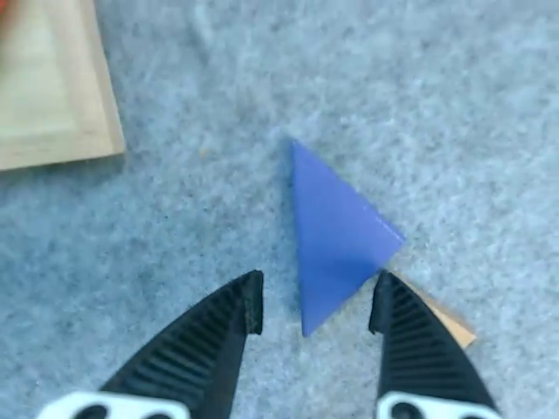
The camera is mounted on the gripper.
> How far off is the spot at pixel (270,49) from the spot at pixel (24,283), in cm?
12.2 centimetres
> Would you say the spot at pixel (24,283) lies more than 8 centimetres from where the camera is?
Yep
> I want to know how far the spot at pixel (236,334) is from the camera. I need it in cm.
10.5 centimetres
> Give me the range from the camera to the spot at pixel (248,236). I need it in cm.
13.5 centimetres
> Of the spot at pixel (427,42) and the spot at pixel (211,354), which is a longer way from the camera?
The spot at pixel (427,42)
> Guess how far the spot at pixel (380,249) is from the lens. I need it in cm.
12.5 centimetres
> Next, the distance between the spot at pixel (248,236) and the spot at pixel (380,249). I need it in cm.
4.4 centimetres
> Determine the distance from the spot at pixel (211,354) to the spot at pixel (236,334). I need it in cm.
1.5 centimetres
